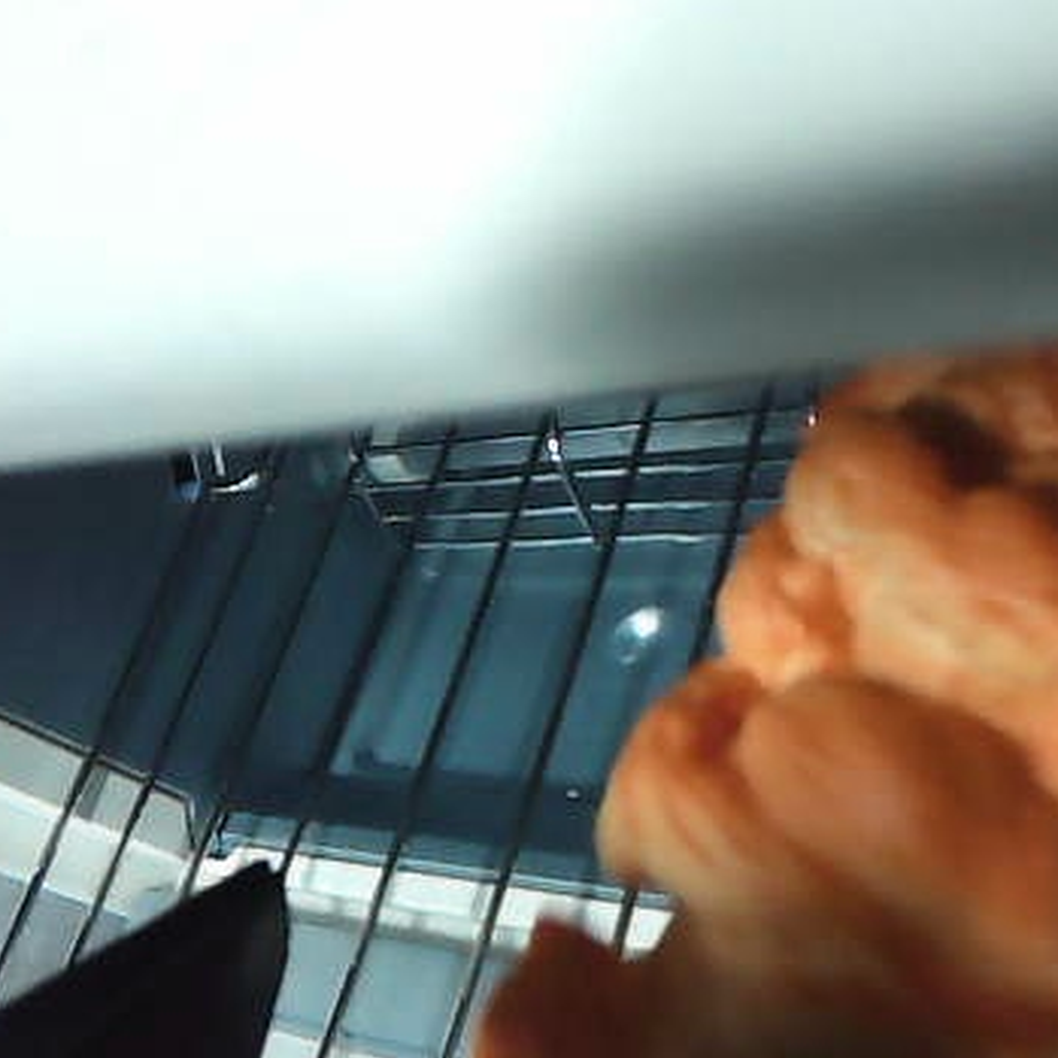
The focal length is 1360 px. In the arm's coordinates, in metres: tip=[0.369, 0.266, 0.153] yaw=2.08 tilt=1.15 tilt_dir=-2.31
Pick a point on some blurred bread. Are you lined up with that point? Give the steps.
Blurred bread: pixel (935, 820)
Spot straight below the gripper: (723, 900)
Error right in the image ≈ 0.019 m
Error up in the image ≈ 0.004 m
Image right, in the arm's axes = (cos(yaw), sin(yaw)) = (cos(2.08), sin(2.08)) = (-0.487, 0.873)
Image up, in the arm's axes = (-sin(yaw), cos(yaw)) = (-0.873, -0.487)
Move = error right × image right + error up × image up = 0.019 × (-0.487, 0.873) + 0.004 × (-0.873, -0.487) = (-0.013, 0.015) m
New position = tip + move = (0.369, 0.266) + (-0.013, 0.015) = (0.356, 0.281) m
Length of the move = √((-0.013)² + 0.015²) = 0.01985 m
Lined up (within 0.02 m)? 0.01985 < 0.02, so yes
